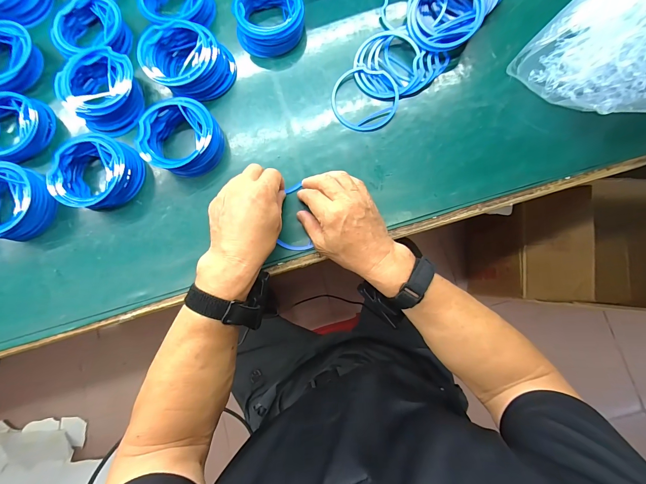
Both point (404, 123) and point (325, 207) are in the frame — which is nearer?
point (325, 207)

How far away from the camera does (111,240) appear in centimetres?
39.4

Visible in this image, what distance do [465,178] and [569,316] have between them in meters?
1.181

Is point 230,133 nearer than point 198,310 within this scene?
No

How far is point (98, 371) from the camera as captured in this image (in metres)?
1.070

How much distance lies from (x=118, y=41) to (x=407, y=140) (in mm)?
452

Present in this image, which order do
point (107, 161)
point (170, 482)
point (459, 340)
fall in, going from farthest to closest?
1. point (107, 161)
2. point (459, 340)
3. point (170, 482)

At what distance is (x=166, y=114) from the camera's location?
0.398m

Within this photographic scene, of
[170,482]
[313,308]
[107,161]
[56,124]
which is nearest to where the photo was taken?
[170,482]

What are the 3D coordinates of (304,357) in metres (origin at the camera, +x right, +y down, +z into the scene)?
(-0.036, 0.222, 0.554)

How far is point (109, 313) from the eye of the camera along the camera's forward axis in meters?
0.380

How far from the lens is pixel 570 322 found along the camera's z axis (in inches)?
45.81

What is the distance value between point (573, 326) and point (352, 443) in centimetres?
135.4

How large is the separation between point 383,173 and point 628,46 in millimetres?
304

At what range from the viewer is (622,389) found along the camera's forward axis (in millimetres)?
1065

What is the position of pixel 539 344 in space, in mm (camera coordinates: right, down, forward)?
(933, 442, 1240)

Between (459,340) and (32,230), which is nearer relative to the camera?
(459,340)

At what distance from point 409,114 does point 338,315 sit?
0.856m

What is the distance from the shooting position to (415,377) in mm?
426

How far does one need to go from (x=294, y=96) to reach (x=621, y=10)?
0.386m

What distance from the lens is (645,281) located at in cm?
106.6

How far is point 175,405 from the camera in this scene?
0.278m

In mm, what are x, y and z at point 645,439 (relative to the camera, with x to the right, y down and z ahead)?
(1158, 708, 1031)
